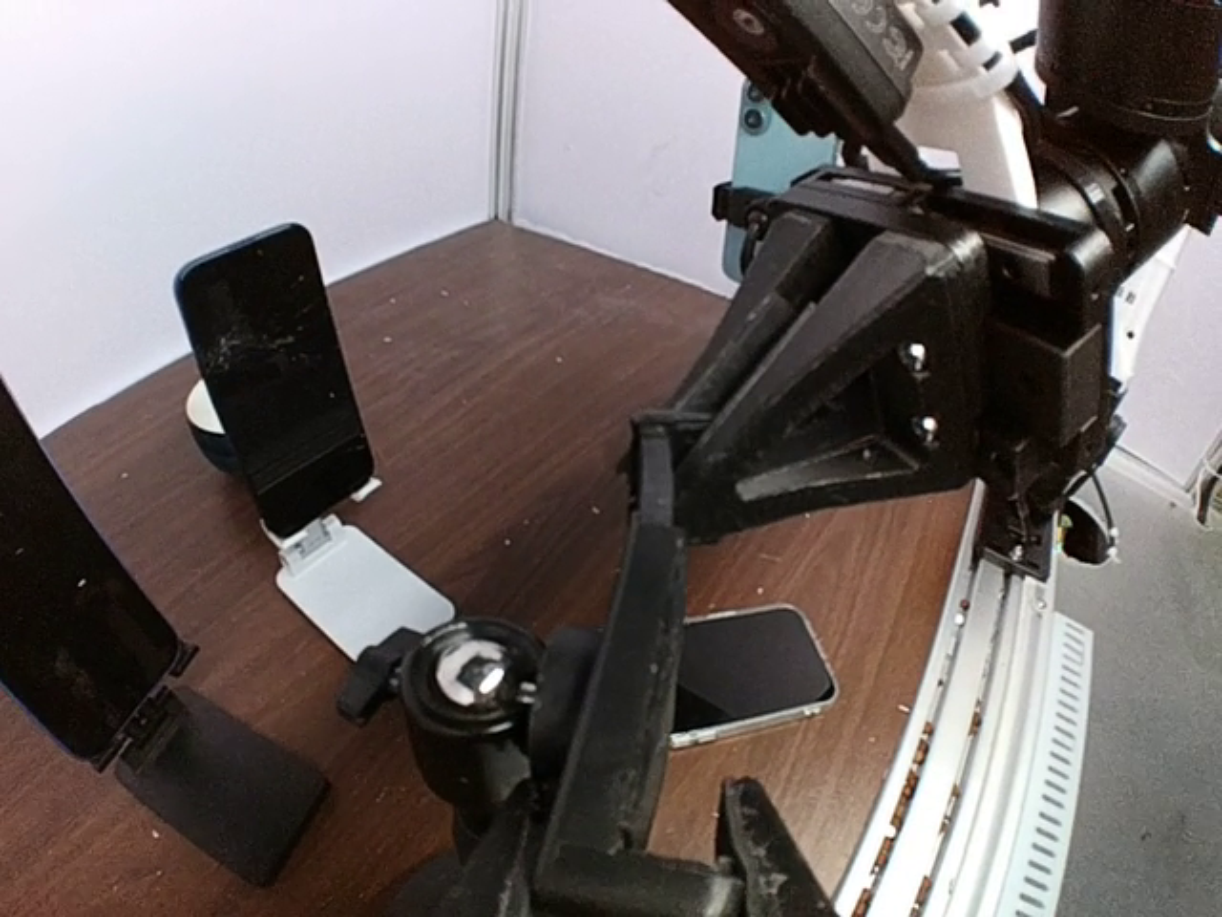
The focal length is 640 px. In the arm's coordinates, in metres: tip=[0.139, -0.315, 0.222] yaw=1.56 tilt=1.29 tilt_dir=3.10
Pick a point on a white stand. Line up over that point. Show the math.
White stand: at (367, 589)
Spot straight below the gripper: (634, 811)
Gap right in the image ≈ -0.142 m
Gap up in the image ≈ 0.195 m
Image right, in the arm's axes = (cos(yaw), sin(yaw)) = (cos(1.56), sin(1.56)) = (0.011, 1.000)
Image up, in the arm's axes = (-sin(yaw), cos(yaw)) = (-1.000, 0.011)
Move = gap right * image right + gap up * image up = -0.142 * (0.011, 1.000) + 0.195 * (-1.000, 0.011) = (-0.197, -0.140) m
Goal = tip + move = (0.139, -0.315) + (-0.197, -0.140) = (-0.058, -0.455) m
Distance to move = sqrt((-0.197)^2 + (-0.140)^2) = 0.242 m
Lined up already (within 0.02 m)? 0.242 >= 0.02, so no
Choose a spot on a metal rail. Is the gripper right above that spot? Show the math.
Metal rail: at (993, 726)
Spot straight below the gripper: (634, 811)
Gap right in the image ≈ 0.248 m
Gap up in the image ≈ 0.122 m
Image right, in the arm's axes = (cos(yaw), sin(yaw)) = (cos(1.56), sin(1.56)) = (0.011, 1.000)
Image up, in the arm's axes = (-sin(yaw), cos(yaw)) = (-1.000, 0.011)
Move = gap right * image right + gap up * image up = 0.248 * (0.011, 1.000) + 0.122 * (-1.000, 0.011) = (-0.119, 0.249) m
Goal = tip + move = (0.139, -0.315) + (-0.119, 0.249) = (0.020, -0.066) m
Distance to move = sqrt((-0.119)^2 + 0.249^2) = 0.276 m
Lined up (within 0.02 m)? 0.276 >= 0.02, so no
